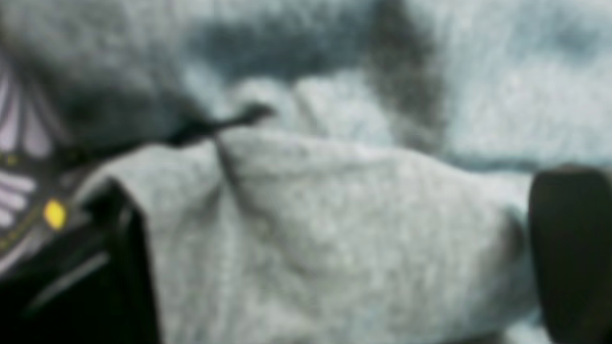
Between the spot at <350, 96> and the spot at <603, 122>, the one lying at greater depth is the spot at <603, 122>.
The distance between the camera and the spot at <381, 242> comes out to 9.1 centimetres.
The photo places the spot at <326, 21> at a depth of 9.2 centimetres.
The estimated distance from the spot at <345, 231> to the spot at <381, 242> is 0.8 centimetres.
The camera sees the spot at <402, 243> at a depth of 9.1 centimetres.
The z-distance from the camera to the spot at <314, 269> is 9.1 centimetres.
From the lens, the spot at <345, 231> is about 9.1 centimetres away.
